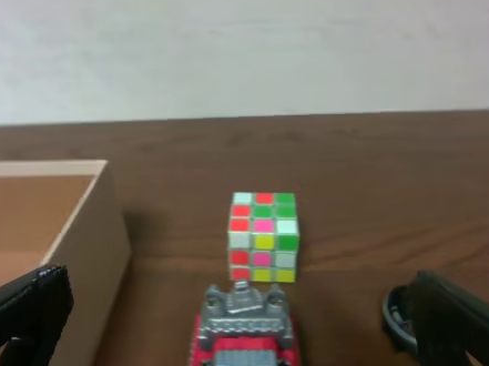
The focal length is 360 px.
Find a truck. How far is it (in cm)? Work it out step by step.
Location: (248, 327)
Endpoints: (196, 322), (291, 322)
Span in pixels = 291 - 196 = 95 px
Actual span ~ 5.6 cm
Distance = focal length * actual span / span in pixels = 360 * 5.6 / 95 = 21.2 cm
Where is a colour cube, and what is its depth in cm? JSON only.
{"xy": [263, 236], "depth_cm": 28.3}
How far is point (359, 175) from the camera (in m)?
0.446
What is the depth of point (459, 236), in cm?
34.6
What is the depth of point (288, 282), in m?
0.308
